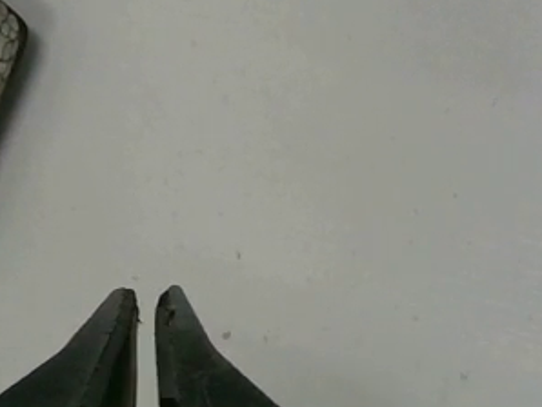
The spot at (104, 126) — depth? About 45.3cm.
I'm checking: the spot at (282, 298) further than 27cm from the camera? Write 1 for yes and 0 for no. 1
Give me the range from the camera to the spot at (171, 400). About 8.8cm.
Estimate depth: the spot at (331, 33). About 39.0cm.
Estimate depth: the spot at (220, 48). About 41.9cm.
What depth would a depth sensor at the camera report for the spot at (301, 277)? About 39.3cm.
Kindly provide the distance between the spot at (301, 277) and the spot at (220, 48). About 14.0cm.
